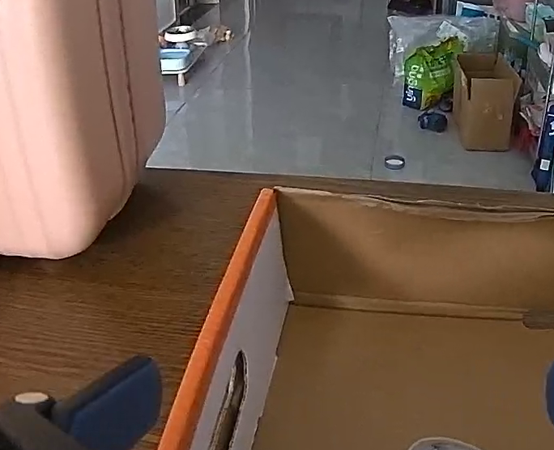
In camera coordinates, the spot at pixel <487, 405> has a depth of 25.6 centimeters.
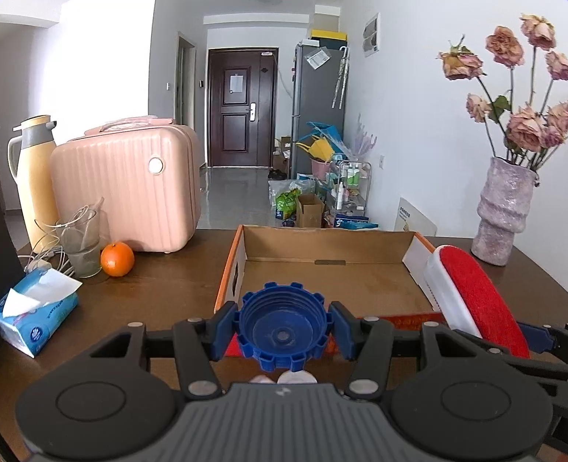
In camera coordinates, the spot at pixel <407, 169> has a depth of 143.6 centimeters.
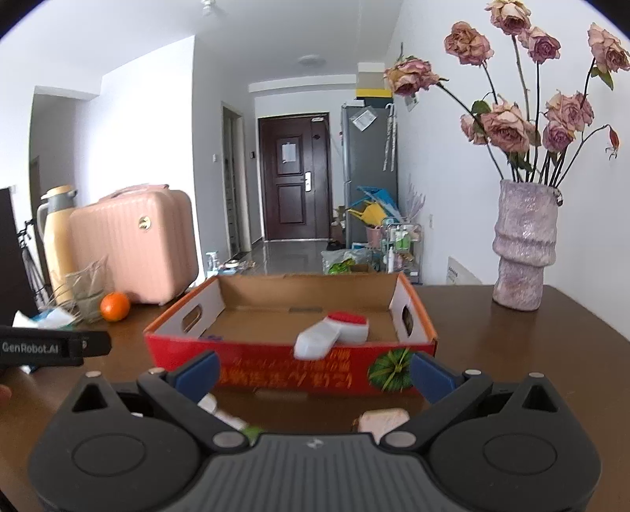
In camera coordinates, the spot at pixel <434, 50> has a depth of 120.3 centimeters.
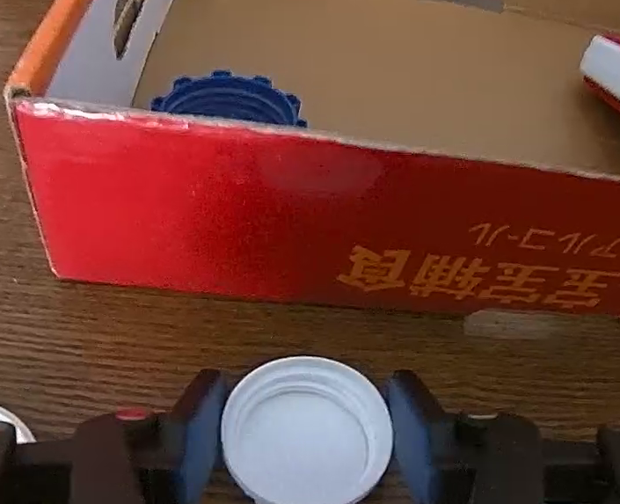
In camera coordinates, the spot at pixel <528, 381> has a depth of 19.6 centimeters.
